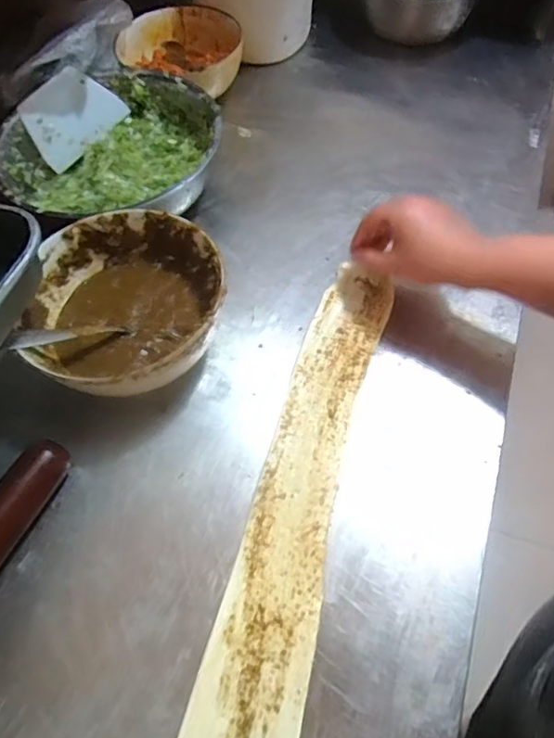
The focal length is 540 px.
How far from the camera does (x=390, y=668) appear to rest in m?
0.381

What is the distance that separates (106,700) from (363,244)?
0.405 meters

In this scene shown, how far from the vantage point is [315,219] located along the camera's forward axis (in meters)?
0.593

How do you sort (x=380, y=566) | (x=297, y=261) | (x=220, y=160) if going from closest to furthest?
(x=380, y=566) → (x=297, y=261) → (x=220, y=160)

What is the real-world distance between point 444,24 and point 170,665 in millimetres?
811

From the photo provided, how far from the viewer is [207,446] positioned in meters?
0.468

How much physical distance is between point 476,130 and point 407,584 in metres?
0.551

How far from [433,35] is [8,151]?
0.587 meters

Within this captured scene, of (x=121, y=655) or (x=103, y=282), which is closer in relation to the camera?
(x=121, y=655)

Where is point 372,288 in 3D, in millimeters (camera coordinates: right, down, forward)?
(96, -81, 537)

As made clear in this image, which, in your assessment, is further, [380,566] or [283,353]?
[283,353]

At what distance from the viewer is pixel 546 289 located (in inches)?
16.08

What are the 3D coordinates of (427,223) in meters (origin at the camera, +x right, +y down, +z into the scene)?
(0.126, -0.122, 0.442)

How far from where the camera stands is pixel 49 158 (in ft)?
2.049

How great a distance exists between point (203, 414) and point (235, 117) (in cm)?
43.0

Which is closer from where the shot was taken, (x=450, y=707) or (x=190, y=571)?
(x=450, y=707)

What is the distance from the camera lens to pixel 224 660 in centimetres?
38.7

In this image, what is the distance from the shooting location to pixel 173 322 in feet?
1.613

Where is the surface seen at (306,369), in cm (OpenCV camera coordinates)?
(2.7, 0.0, 49.4)

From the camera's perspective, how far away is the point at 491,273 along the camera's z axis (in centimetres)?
42.7

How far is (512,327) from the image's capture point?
1.684 feet

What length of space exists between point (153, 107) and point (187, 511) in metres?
0.482

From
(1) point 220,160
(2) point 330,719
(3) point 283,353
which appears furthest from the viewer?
(1) point 220,160
